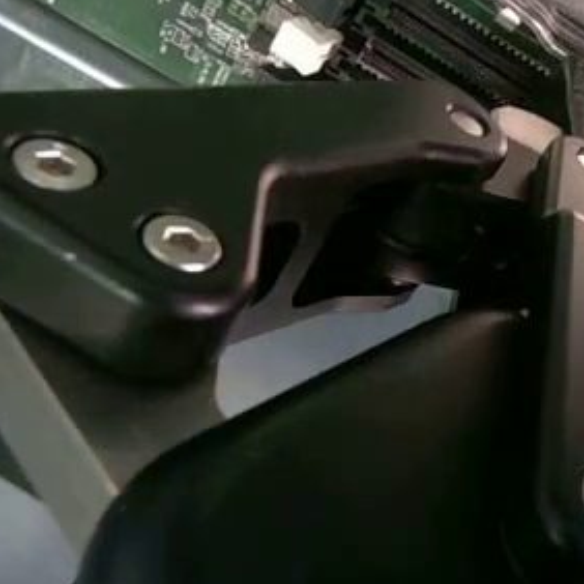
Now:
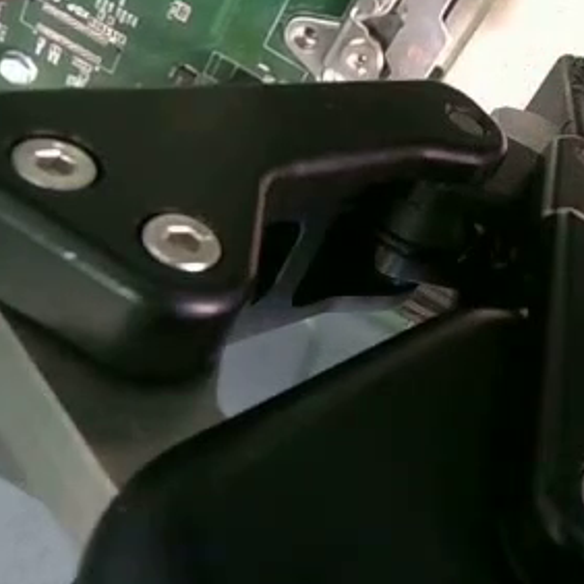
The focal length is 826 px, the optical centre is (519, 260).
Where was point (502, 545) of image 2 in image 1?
on the gripper
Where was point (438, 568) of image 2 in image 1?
on the gripper
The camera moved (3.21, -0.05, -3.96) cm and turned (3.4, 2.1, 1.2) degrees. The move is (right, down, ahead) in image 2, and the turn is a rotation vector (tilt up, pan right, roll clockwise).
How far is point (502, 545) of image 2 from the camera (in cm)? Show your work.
In image 1: it moves with the camera, so can't triangulate
Depth by eye ≈ 6.8 cm
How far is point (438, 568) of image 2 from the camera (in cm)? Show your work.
In image 1: it moves with the camera, so can't triangulate
Depth by eye ≈ 6.4 cm
